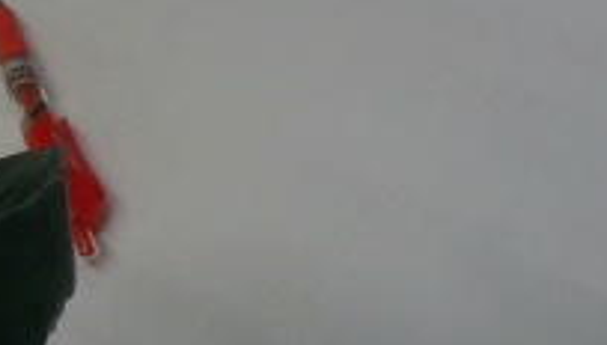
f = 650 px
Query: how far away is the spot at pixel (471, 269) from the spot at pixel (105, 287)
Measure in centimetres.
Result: Around 9.4 cm.
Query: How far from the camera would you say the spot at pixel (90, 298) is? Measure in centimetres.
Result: Around 16.7 cm.
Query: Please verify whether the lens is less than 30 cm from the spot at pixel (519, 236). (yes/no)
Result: Yes.
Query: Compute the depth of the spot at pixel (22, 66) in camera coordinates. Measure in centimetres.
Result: Around 22.1 cm.
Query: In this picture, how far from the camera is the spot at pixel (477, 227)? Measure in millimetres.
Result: Around 175 mm.
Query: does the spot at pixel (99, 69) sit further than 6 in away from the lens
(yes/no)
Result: Yes.
